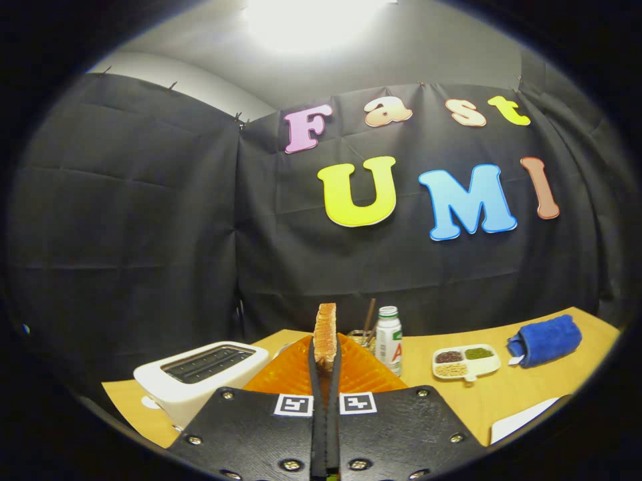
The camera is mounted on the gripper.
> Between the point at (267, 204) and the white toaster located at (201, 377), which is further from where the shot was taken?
The point at (267, 204).
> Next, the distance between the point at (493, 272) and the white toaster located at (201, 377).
Approximately 818 mm.
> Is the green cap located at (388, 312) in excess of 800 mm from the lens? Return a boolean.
False
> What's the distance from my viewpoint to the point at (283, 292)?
Approximately 839 mm.
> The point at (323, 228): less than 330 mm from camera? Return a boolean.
False
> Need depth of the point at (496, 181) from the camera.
Approximately 569 mm.
